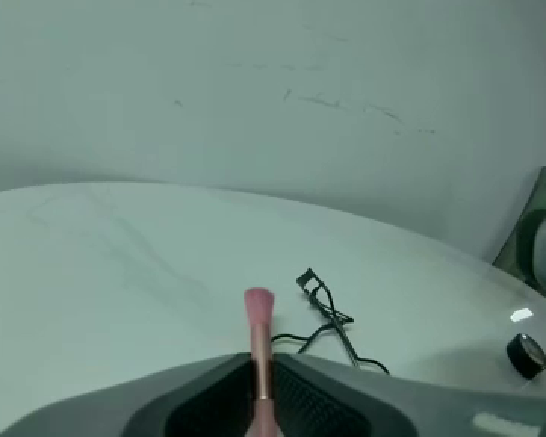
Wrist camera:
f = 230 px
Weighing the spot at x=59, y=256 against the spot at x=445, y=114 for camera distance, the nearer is the spot at x=59, y=256.
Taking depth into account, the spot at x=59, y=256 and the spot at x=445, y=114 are 62.2 cm apart.
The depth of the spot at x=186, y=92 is 29.3 cm.
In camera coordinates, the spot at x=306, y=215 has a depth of 35.1 cm.
